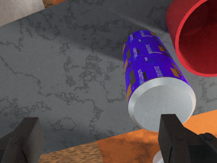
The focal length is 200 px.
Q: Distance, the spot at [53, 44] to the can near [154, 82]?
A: 17.4 cm
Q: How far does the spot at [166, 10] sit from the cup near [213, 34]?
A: 6.3 cm
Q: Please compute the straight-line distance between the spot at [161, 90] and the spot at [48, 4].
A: 115.7 cm
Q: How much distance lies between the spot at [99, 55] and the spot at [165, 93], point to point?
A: 14.9 cm
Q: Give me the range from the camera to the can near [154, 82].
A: 14.2 cm
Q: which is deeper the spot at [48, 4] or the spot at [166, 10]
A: the spot at [48, 4]
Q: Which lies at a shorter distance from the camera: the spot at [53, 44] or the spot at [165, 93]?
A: the spot at [165, 93]
